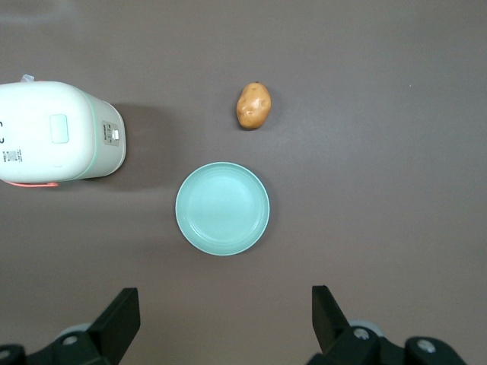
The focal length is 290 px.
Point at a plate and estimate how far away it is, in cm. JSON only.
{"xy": [222, 201], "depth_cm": 63.3}
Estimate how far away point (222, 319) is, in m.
0.656
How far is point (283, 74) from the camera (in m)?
0.621
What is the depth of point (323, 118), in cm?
62.5
